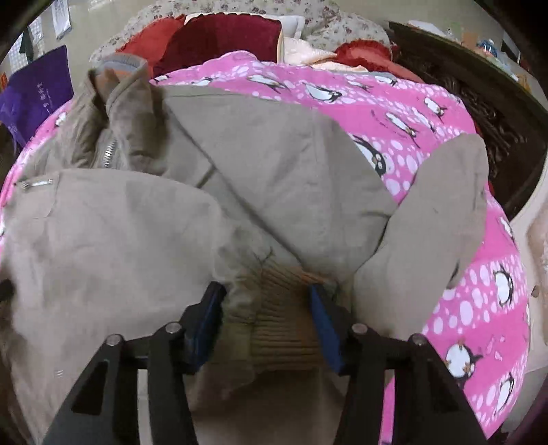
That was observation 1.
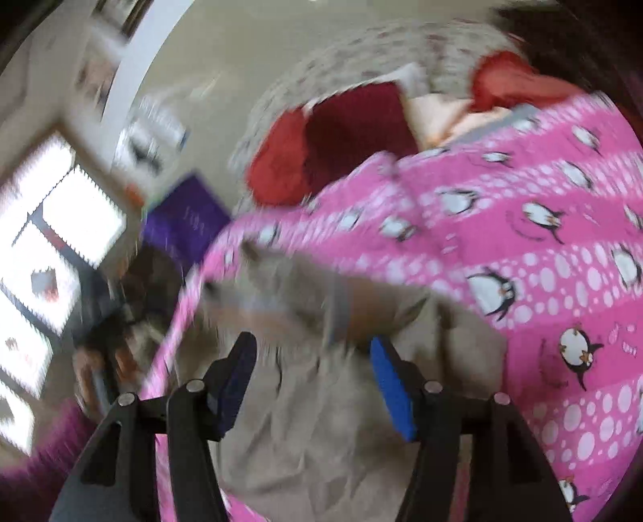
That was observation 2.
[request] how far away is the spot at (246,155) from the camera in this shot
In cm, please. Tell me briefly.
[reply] The spot at (246,155) sits 100.5 cm from the camera.
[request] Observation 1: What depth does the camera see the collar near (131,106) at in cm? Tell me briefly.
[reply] The camera sees the collar near (131,106) at a depth of 10.5 cm.
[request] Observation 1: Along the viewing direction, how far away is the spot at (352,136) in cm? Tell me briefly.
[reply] The spot at (352,136) appears at a camera distance of 17.4 cm.
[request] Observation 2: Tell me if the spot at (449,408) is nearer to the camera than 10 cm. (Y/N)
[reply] Y.
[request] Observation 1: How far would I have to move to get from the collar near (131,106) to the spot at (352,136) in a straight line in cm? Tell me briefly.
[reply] Taking depth into account, the collar near (131,106) and the spot at (352,136) are 19.1 cm apart.
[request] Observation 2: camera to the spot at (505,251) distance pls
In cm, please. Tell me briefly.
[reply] The spot at (505,251) appears at a camera distance of 18.1 cm.
